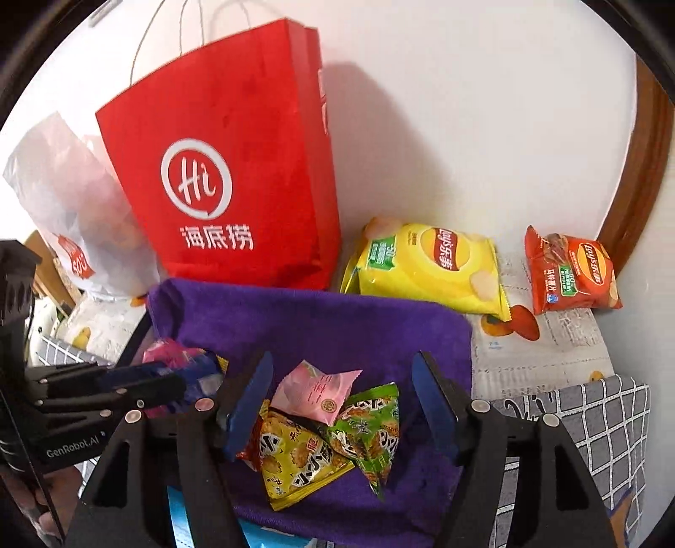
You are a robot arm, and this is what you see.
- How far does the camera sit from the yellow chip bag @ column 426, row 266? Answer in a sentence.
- The yellow chip bag @ column 426, row 266 sits 26.1 cm from the camera.
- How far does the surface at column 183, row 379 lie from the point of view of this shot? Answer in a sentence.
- The surface at column 183, row 379 sits 14.8 cm from the camera.
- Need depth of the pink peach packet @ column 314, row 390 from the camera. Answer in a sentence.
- The estimated depth of the pink peach packet @ column 314, row 390 from the camera is 18.4 cm.
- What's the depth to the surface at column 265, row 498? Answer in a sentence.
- The surface at column 265, row 498 has a depth from the camera of 14.2 cm.
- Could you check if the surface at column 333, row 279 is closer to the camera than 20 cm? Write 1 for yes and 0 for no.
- 0
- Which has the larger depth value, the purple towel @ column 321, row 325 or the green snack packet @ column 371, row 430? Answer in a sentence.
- Of the purple towel @ column 321, row 325 and the green snack packet @ column 371, row 430, the one with the larger depth is the purple towel.
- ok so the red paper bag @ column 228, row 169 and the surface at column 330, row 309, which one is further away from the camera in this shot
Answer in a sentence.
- Comparing the surface at column 330, row 309 and the red paper bag @ column 228, row 169, the more distant object is the surface at column 330, row 309.
